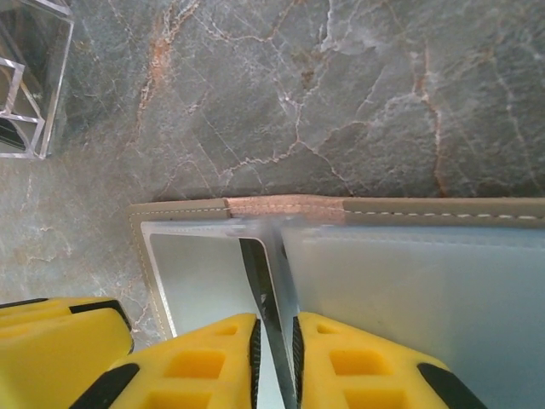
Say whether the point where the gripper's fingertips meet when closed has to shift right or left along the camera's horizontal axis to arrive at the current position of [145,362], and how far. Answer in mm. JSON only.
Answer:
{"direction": "left", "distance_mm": 26}

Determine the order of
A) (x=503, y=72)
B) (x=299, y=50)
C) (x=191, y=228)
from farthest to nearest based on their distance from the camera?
(x=191, y=228) → (x=299, y=50) → (x=503, y=72)

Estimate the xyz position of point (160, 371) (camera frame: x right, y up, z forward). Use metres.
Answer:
(-0.021, -0.031, 0.061)

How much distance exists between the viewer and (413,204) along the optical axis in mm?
73

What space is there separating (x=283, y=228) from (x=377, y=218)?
0.02 m

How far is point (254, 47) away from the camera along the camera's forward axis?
0.09m

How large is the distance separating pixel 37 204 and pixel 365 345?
234 mm

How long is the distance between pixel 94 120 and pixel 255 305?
11.0 centimetres

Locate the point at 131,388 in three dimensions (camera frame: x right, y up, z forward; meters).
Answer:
(-0.024, -0.032, 0.056)

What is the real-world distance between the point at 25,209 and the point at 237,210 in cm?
21.2

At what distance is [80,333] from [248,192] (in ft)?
0.21

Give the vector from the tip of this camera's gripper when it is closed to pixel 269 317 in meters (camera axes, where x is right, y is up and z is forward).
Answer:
(-0.002, 0.002, 0.003)

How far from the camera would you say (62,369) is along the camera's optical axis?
0.09m

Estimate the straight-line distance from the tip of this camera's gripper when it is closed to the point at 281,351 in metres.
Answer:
0.01

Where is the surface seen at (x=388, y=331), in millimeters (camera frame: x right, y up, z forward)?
(26, -30, 76)

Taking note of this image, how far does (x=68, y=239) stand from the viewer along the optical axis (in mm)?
205

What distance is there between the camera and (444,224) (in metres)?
0.07

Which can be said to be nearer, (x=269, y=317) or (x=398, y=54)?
(x=398, y=54)

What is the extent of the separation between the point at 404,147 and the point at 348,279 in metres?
0.03

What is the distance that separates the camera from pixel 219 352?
0.07 metres

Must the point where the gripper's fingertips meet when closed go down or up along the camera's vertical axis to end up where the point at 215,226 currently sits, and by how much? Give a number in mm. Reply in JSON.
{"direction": "up", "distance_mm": 28}

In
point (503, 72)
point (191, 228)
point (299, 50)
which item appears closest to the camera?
point (503, 72)

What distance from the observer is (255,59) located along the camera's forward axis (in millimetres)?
89

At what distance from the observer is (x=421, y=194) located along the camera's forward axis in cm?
7.4

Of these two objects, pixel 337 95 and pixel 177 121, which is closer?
pixel 337 95

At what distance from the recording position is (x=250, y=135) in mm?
97

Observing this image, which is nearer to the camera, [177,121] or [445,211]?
[445,211]
